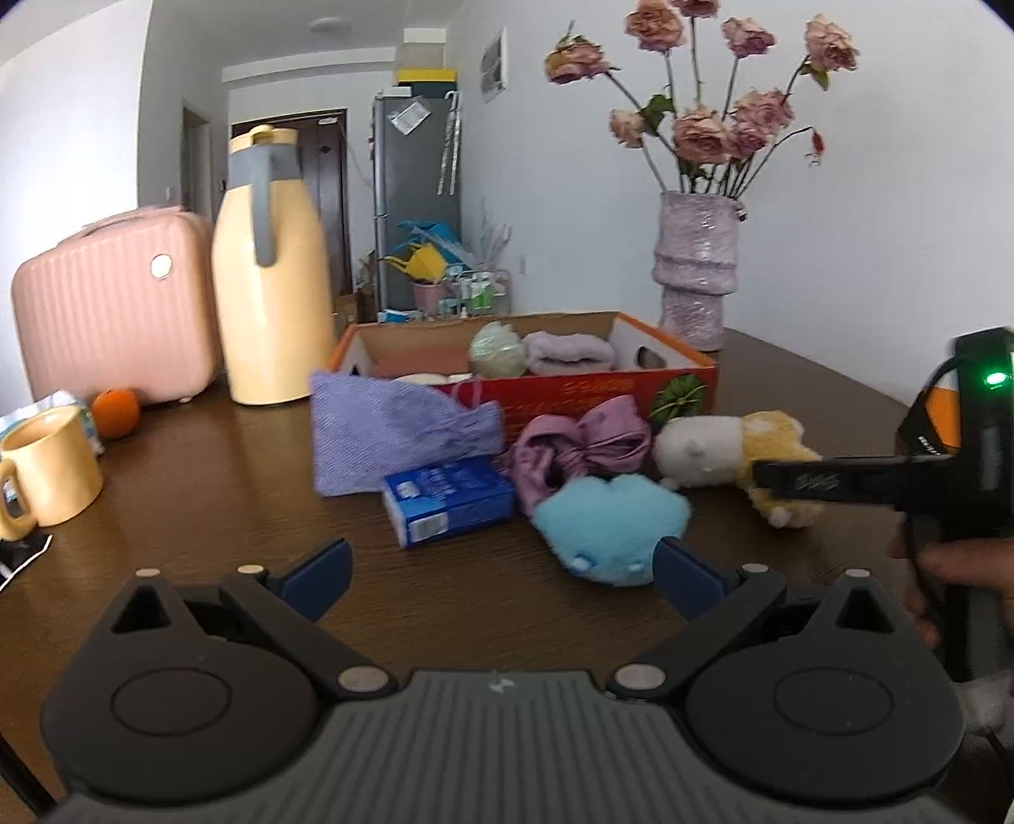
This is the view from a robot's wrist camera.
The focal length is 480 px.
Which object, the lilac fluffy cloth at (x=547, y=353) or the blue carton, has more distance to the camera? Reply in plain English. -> The lilac fluffy cloth is the farther one.
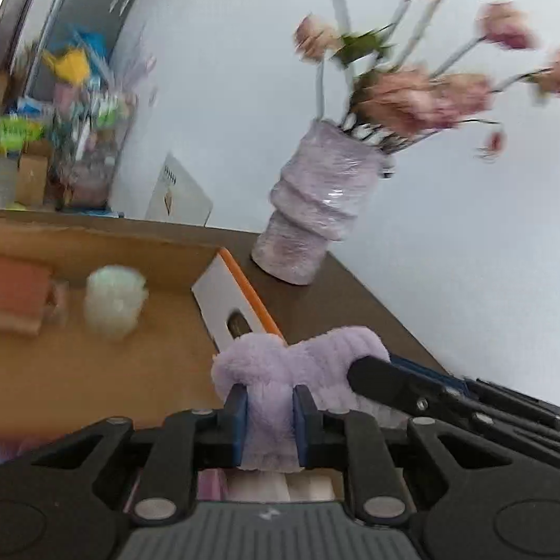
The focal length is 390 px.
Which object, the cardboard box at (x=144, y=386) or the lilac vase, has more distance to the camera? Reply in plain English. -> The lilac vase is the farther one.
